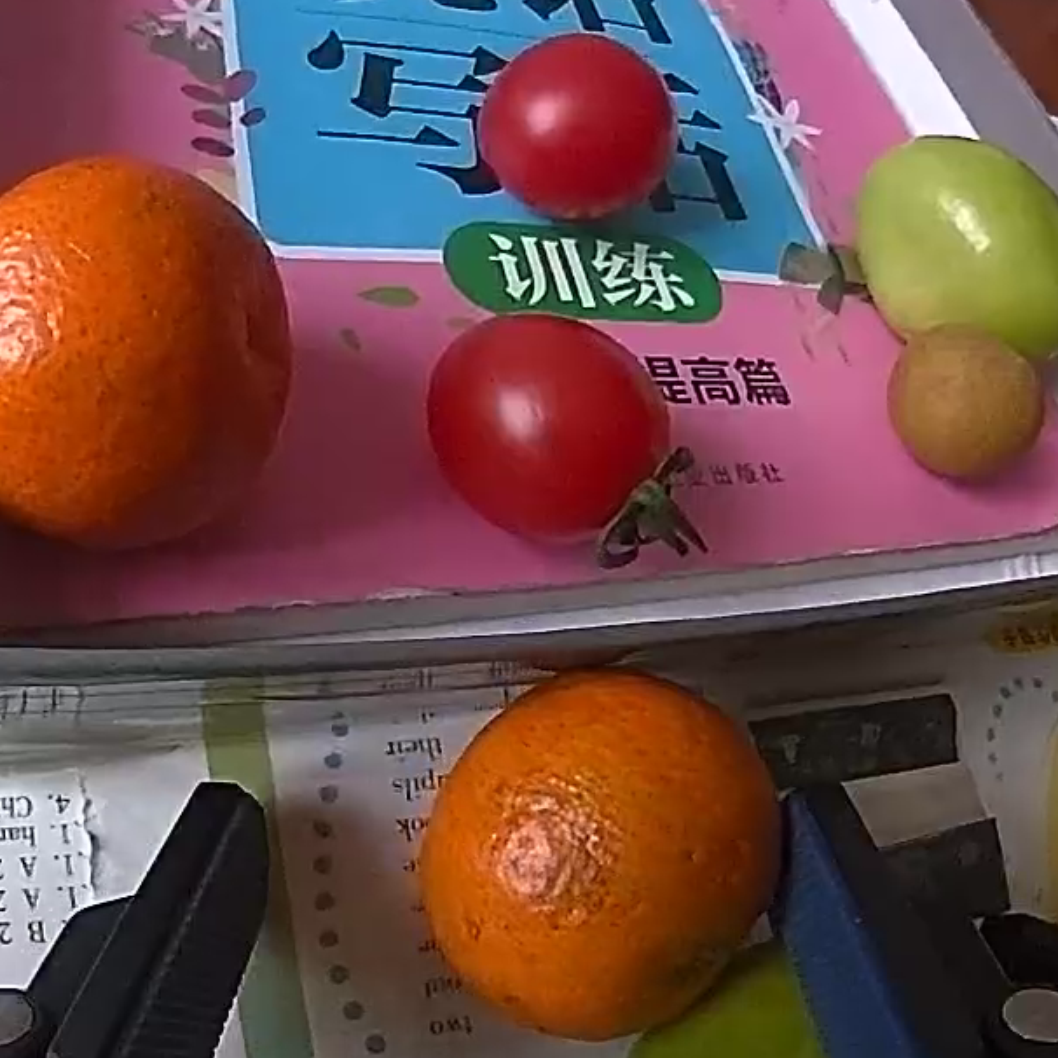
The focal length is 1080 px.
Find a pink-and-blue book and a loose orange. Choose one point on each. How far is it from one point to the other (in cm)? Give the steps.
Pink-and-blue book: pixel (414, 35), depth: about 18.7 cm
Loose orange: pixel (601, 851), depth: about 9.9 cm
Gap in the image plane: about 12.6 cm
Depth gap = 18.7 - 9.9 = 8.8 cm
Distance = sqrt(gap in the image plane^2 + depth gap^2) = sqrt(12.6^2 + 8.8^2) = 15.4 cm
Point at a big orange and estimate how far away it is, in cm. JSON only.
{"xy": [100, 353], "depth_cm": 9.3}
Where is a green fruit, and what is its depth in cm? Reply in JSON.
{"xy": [976, 245], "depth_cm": 17.3}
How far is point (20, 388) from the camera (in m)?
0.09
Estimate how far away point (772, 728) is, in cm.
16.1
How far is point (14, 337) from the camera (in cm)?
9.0
